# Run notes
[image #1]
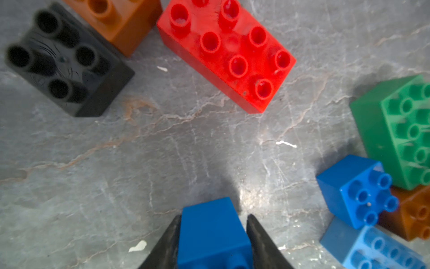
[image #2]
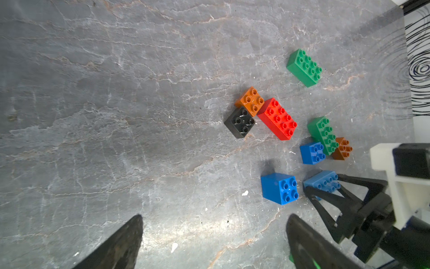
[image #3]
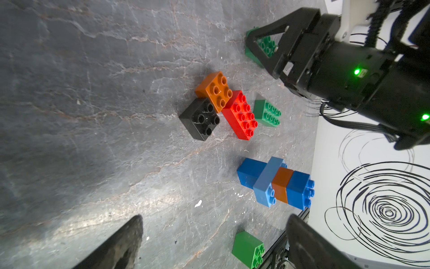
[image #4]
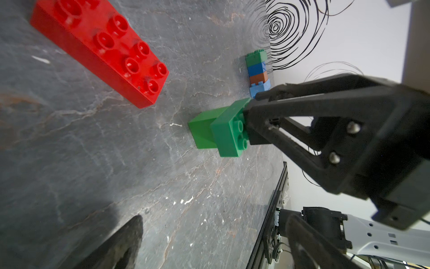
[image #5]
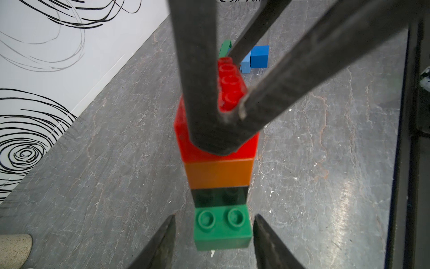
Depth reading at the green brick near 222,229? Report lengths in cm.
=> 8.5 cm.
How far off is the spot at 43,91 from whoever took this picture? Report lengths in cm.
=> 41.4 cm.
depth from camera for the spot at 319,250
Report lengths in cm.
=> 19.8 cm.
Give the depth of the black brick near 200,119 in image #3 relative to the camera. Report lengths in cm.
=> 15.2 cm.
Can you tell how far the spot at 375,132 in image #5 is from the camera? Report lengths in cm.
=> 24.3 cm.
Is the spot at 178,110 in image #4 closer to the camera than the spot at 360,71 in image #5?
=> Yes.
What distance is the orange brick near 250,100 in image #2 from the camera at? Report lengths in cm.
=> 21.7 cm.
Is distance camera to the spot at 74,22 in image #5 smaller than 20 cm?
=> No.
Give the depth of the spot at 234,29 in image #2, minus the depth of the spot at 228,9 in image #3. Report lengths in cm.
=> 5.4 cm.
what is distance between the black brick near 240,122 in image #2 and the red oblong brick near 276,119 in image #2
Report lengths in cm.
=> 7.3 cm.
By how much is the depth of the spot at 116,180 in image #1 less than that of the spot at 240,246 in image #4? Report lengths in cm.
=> 15.3 cm.
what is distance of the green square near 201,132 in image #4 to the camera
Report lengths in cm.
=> 15.9 cm.
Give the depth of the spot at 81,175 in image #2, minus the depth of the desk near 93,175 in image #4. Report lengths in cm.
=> 6.7 cm.
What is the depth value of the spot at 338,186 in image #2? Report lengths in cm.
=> 27.6 cm.
